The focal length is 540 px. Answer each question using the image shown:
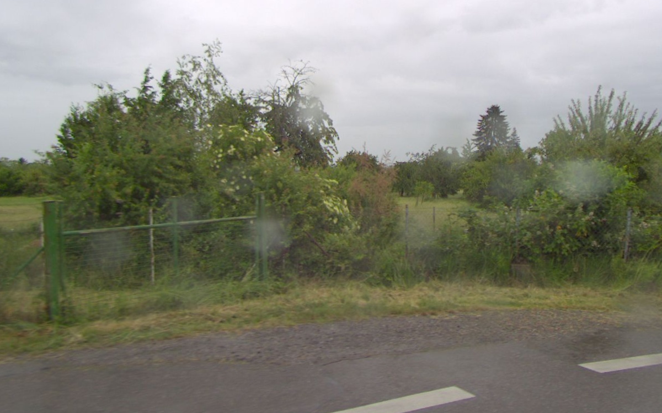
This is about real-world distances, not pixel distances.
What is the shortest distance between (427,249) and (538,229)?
6.54 feet

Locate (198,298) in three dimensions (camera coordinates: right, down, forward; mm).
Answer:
(-1874, 1253, 7651)

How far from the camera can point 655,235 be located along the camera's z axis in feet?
30.8

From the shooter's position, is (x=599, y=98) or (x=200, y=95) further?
(x=599, y=98)

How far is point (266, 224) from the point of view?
33.1 feet

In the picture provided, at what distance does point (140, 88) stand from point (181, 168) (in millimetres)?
9635

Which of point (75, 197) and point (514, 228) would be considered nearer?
point (514, 228)

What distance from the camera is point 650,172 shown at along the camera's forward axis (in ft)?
59.4

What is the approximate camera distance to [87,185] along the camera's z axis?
34.6 ft

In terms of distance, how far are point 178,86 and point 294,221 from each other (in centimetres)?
1295

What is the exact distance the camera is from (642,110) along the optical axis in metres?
26.6

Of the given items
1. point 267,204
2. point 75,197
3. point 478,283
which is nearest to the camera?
point 478,283

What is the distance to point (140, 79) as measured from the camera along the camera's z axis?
21.1 meters

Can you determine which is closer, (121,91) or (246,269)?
(246,269)

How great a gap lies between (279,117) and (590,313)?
116 ft

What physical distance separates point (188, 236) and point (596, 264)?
8.21 metres

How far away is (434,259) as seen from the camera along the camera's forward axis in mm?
10097

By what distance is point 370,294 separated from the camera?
8.38m

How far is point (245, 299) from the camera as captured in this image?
767 cm

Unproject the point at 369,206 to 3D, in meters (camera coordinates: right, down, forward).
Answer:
(1.42, 0.01, 20.26)

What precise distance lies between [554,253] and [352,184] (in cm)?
1053

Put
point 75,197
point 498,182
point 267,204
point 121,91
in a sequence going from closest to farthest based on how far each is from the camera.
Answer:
point 267,204
point 75,197
point 121,91
point 498,182

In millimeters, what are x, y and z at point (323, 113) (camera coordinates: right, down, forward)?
(-574, -7006, 42688)
